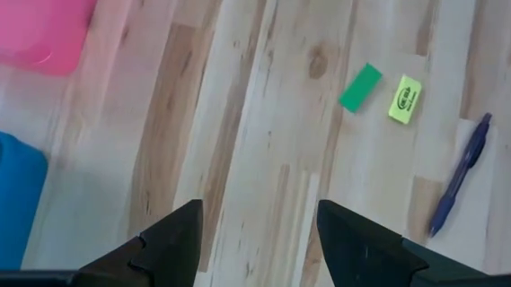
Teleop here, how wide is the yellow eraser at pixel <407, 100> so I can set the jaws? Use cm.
2.4
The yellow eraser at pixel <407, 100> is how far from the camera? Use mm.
294
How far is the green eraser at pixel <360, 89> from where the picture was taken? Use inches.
11.6
